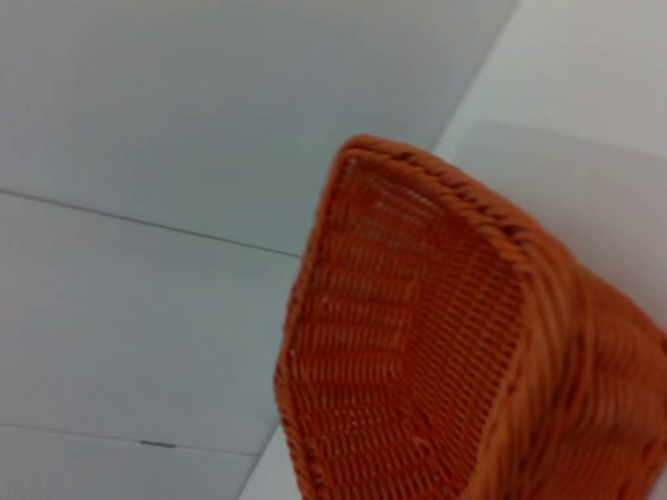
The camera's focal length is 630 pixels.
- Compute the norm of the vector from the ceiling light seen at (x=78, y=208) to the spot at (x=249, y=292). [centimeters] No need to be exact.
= not in view
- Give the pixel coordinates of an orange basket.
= (x=418, y=343)
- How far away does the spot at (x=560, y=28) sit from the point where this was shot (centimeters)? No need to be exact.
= 44
